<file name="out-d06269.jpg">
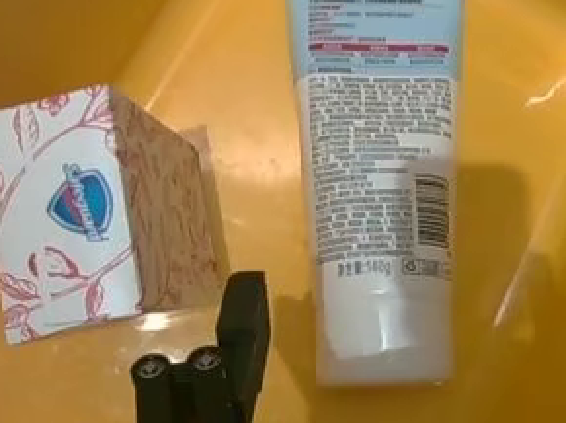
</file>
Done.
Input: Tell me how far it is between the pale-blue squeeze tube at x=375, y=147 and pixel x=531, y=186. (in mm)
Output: 91
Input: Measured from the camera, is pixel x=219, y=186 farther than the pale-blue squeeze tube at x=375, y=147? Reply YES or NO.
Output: YES
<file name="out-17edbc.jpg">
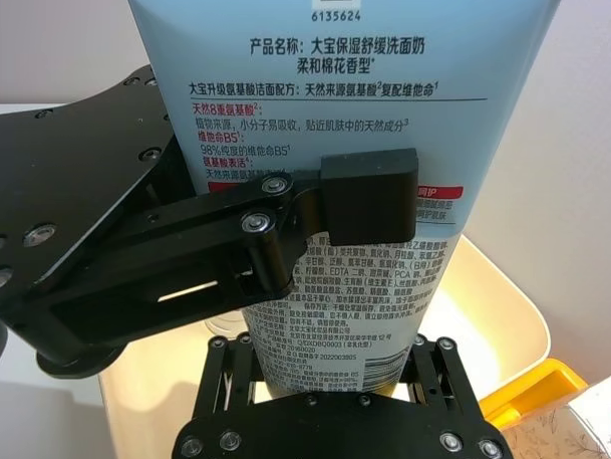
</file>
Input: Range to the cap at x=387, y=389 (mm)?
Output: 129
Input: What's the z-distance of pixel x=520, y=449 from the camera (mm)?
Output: 285
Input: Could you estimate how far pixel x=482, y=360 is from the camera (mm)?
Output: 382
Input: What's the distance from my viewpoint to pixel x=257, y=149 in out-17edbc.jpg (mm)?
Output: 72
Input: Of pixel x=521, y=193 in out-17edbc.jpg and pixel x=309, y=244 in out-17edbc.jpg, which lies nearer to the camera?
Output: pixel x=309, y=244 in out-17edbc.jpg
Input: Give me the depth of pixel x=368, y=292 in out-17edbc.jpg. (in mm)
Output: 93
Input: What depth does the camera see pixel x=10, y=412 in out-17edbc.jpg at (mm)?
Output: 274
